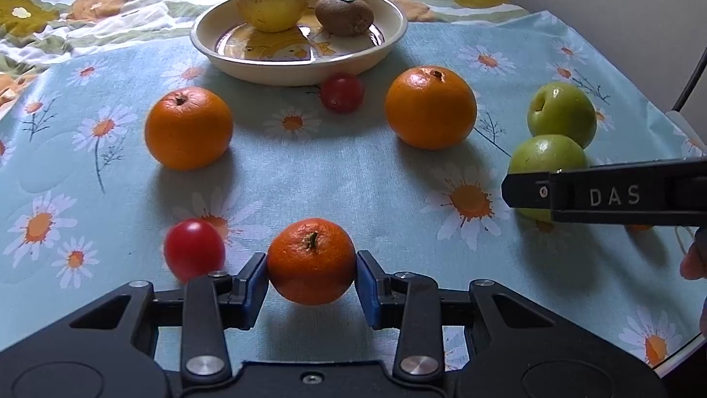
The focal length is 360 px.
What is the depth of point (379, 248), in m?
0.188
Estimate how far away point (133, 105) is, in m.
0.288
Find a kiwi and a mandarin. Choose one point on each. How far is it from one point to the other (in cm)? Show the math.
Kiwi: at (345, 14), depth: about 31.6 cm
Mandarin: at (311, 261), depth: about 13.5 cm
Offset in the image plane: about 18.8 cm
Depth offset = 31.6 - 13.5 = 18.1 cm
Distance = sqrt(offset in the image plane^2 + depth offset^2) = sqrt(18.8^2 + 18.1^2) = 26.1 cm
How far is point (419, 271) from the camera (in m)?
0.177
